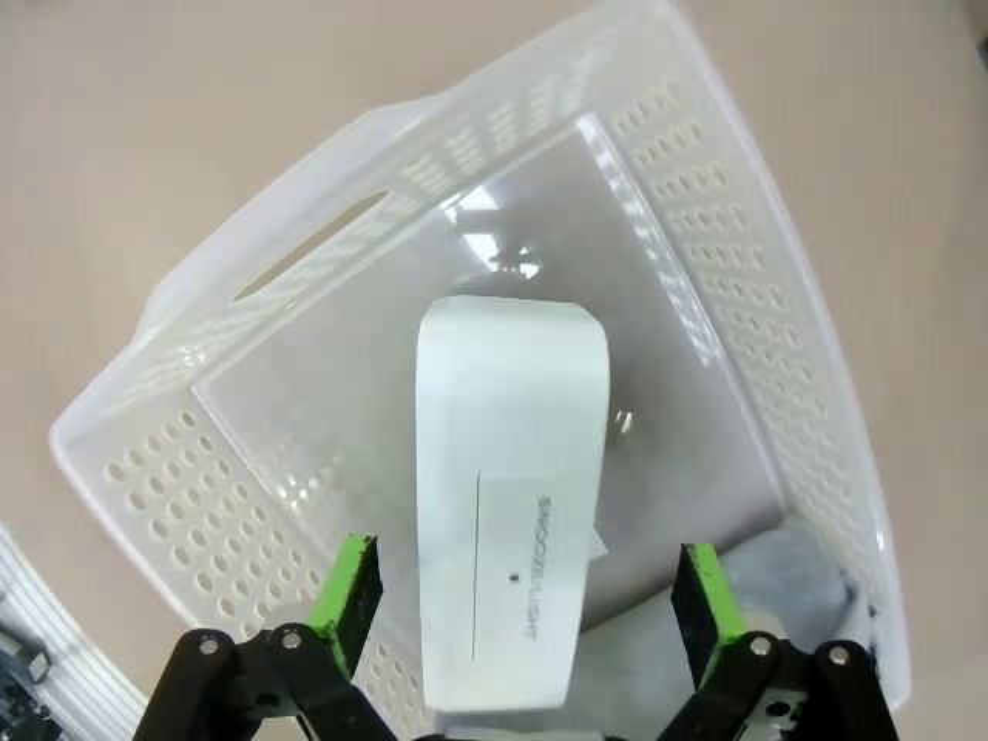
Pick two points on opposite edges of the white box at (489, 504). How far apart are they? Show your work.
Actual size ≈ 4.6 cm
Endpoints: (417, 504), (596, 504)
Size in the image = 596 - 417 = 179 px
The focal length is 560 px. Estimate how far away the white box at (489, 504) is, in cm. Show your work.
Distance = focal length × actual size / size in the image = 560 × 4.6 / 179 = 14.4 cm
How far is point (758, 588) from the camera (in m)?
0.19
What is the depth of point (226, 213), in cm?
19.8
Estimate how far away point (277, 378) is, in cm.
21.4
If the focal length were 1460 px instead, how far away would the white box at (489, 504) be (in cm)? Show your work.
Distance = focal length × actual size / size in the image = 1460 × 4.6 / 179 = 37.5 cm
